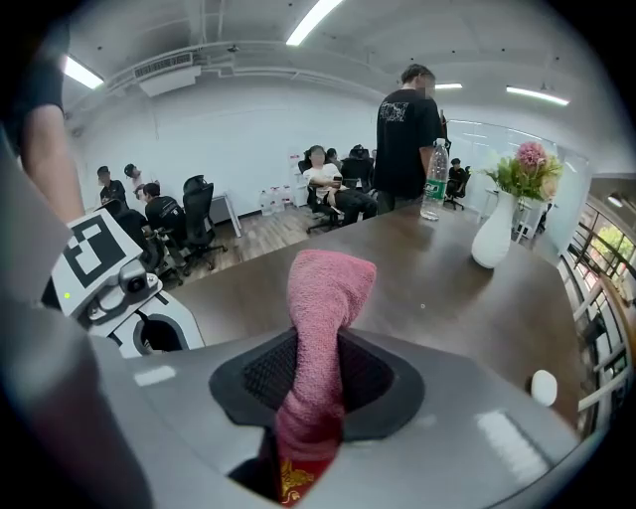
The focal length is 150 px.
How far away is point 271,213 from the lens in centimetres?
305.2

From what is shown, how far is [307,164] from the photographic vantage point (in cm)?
174.2

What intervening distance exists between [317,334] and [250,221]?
3.05 metres

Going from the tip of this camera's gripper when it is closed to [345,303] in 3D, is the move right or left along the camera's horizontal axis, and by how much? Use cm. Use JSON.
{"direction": "right", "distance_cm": 2.8}

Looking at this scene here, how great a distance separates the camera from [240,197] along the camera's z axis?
8.699ft

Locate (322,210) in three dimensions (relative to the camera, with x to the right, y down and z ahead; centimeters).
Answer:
(6.5, -54.6, 178.1)

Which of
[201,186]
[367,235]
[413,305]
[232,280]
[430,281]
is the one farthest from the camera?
[201,186]

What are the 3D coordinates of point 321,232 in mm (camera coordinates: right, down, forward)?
(61, -323, 2091)

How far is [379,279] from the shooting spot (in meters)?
0.30

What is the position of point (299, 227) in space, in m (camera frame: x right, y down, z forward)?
(-0.275, -0.439, 2.322)

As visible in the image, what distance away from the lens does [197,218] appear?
132.1 cm

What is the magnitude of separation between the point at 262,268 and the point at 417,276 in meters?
0.36

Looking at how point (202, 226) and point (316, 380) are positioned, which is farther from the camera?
point (202, 226)

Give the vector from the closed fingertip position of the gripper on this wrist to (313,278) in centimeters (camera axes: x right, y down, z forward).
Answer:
(0.4, -3.5, 0.9)

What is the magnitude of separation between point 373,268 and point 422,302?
20.2 centimetres

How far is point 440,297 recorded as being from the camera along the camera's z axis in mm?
240

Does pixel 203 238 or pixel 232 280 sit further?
pixel 203 238

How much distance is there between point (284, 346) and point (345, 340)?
0.04 meters

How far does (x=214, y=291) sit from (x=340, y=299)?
0.32 metres

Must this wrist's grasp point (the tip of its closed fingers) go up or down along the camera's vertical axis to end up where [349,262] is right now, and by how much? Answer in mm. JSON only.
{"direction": "up", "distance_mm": 46}

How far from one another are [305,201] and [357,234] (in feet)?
9.81

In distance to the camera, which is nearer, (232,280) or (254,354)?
(254,354)

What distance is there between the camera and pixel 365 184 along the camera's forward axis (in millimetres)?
2390

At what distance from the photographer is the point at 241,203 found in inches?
106.50

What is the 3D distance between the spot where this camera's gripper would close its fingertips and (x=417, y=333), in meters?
0.20

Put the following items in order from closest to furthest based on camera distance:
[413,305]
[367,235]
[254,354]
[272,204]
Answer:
[254,354] → [413,305] → [367,235] → [272,204]

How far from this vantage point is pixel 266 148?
8.093 feet
